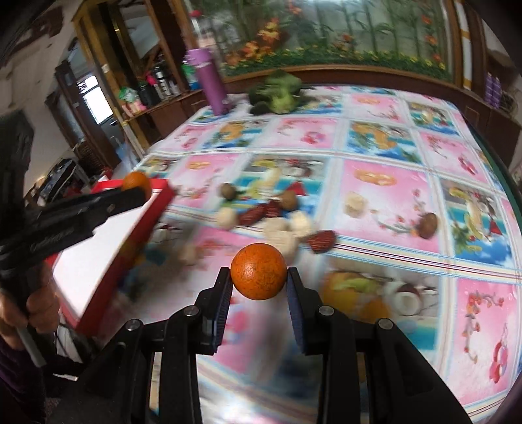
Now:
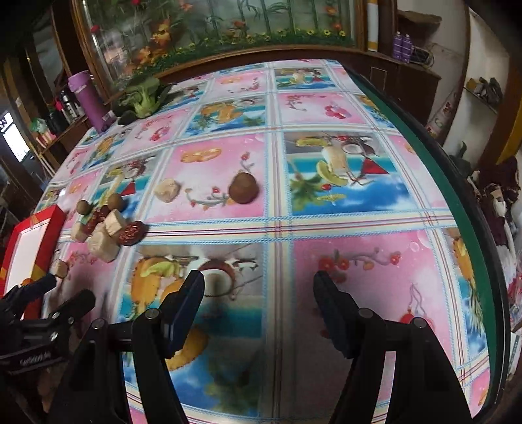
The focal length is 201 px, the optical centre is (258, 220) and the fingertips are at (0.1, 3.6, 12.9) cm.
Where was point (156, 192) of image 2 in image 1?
[347, 205]
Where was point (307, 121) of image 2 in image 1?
[451, 171]
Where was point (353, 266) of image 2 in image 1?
[483, 303]
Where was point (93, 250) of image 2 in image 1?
[280, 250]
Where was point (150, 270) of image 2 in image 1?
[346, 285]
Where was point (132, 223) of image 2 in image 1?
[326, 231]
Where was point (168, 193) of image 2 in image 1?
[360, 210]
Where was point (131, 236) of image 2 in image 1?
[326, 245]
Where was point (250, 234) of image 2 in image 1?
[432, 266]
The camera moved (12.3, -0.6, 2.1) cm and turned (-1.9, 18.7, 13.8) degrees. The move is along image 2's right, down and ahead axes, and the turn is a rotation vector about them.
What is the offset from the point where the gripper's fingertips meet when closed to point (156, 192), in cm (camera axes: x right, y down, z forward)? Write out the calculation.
Match in image 1: (347, 205)
Lens distortion: too large to triangulate
Depth ≈ 18.5 cm
Right of the camera ≈ -10.4 cm
Down from the camera ≈ -2.9 cm
Offset = (right, down, depth) - fingertips = (-10.4, -2.9, 18.5) - (0.1, 3.6, 12.9) = (-10.5, -6.5, 5.6) cm
Would the fingertips close on that exact spot? no
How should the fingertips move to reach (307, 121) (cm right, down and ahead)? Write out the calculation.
Match in image 1: (451, 171)
Lens distortion: too large to triangulate
Depth ≈ 24.4 cm
Right of the camera ≈ 6.7 cm
Down from the camera ≈ -13.4 cm
Offset = (right, down, depth) - fingertips = (6.7, -13.4, 24.4) - (0.1, 3.6, 12.9) = (6.6, -17.0, 11.5) cm
Would the fingertips close on that exact spot? no
